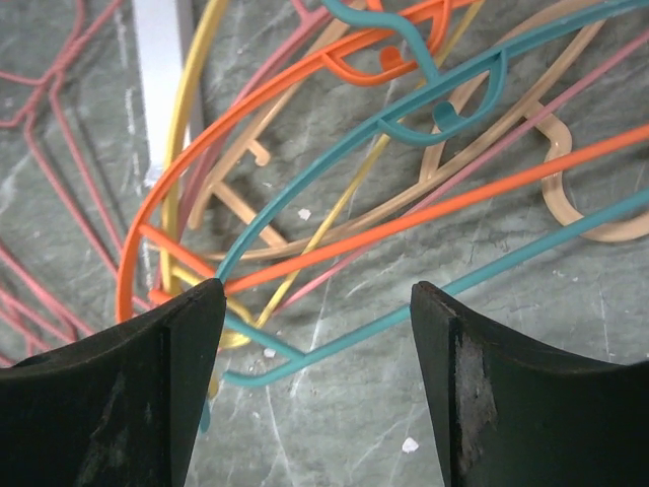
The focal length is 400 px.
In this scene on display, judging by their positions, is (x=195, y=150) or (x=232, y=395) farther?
(x=232, y=395)

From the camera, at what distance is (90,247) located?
286 millimetres

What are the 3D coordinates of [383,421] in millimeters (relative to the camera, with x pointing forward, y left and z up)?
(252, -33, -115)

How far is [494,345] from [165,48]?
24.7cm

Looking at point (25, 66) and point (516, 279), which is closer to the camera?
point (516, 279)

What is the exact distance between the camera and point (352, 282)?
0.812 feet

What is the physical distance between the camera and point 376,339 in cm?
24.8

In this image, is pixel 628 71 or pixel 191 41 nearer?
pixel 628 71

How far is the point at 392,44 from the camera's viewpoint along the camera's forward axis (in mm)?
229

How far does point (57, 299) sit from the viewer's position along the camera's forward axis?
0.973ft

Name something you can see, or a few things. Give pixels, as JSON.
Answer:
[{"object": "orange hanger", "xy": [406, 221]}]

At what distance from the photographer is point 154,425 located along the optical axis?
9.3cm

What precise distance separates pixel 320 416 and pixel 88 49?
0.967 feet

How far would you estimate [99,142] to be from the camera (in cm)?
27.6

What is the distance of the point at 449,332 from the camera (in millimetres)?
102

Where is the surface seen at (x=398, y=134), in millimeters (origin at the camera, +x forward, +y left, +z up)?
(181, -30, 48)

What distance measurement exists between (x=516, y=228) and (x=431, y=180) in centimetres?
5.6

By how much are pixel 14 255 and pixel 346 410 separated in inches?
10.78
